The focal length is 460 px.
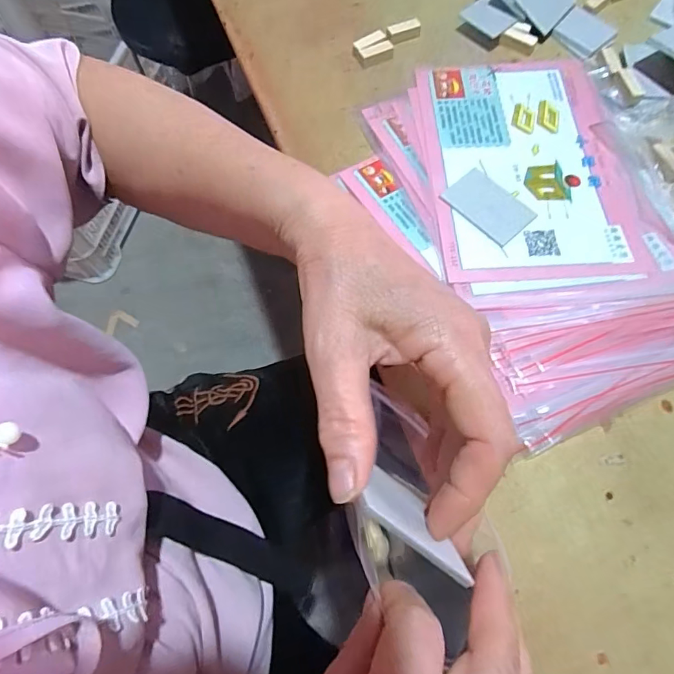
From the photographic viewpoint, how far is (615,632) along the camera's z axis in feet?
0.80

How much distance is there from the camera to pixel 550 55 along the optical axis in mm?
402

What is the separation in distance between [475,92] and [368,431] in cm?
34.0

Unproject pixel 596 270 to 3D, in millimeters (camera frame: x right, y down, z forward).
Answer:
(179, -46, 316)

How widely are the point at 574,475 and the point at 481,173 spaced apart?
8.82 inches

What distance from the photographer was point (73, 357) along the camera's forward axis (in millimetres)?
275

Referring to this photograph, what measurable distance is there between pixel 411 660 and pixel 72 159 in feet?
1.01

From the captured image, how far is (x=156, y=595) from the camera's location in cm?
27.1

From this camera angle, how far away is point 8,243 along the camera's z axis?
0.743 feet

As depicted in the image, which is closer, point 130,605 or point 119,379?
point 130,605

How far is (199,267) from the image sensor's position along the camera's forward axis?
1200 millimetres

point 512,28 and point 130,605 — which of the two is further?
point 512,28

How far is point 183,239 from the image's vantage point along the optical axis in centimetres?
124.2

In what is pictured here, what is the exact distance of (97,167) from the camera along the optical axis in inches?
11.33

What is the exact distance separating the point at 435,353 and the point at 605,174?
0.28 meters

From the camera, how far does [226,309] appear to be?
3.714 feet

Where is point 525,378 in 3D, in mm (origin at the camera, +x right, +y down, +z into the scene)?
(118, 26, 285)

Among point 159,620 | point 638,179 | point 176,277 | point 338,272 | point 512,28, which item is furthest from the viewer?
point 176,277

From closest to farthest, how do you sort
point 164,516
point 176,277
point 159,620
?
1. point 159,620
2. point 164,516
3. point 176,277

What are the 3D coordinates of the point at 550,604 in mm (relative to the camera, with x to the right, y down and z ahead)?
(116, 145, 248)

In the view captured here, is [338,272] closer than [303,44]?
Yes

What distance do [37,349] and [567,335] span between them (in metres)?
0.32

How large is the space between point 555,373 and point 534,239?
10.2cm
